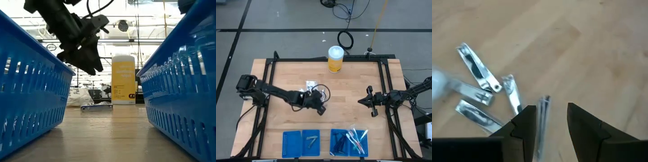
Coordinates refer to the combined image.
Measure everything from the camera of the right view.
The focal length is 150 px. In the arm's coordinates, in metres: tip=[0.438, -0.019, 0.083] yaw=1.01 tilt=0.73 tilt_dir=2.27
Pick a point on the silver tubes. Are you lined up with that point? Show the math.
Silver tubes: pixel (478, 74)
Where the gripper would land if it went straight down: (527, 119)
Error right in the image ≈ -0.068 m
Error up in the image ≈ 0.056 m
Image right, in the arm's axes = (cos(yaw), sin(yaw)) = (cos(1.01), sin(1.01)) = (0.532, 0.847)
Image up, in the arm's axes = (-sin(yaw), cos(yaw)) = (-0.847, 0.532)
Move = error right * image right + error up * image up = -0.068 * (0.532, 0.847) + 0.056 * (-0.847, 0.532) = (-0.084, -0.028) m
Target = tip + move = (0.438, -0.019) + (-0.084, -0.028) = (0.354, -0.047) m
Distance to move = sqrt((-0.084)^2 + (-0.028)^2) = 0.089 m
Lined up (within 0.02 m)? 0.089 >= 0.02, so no
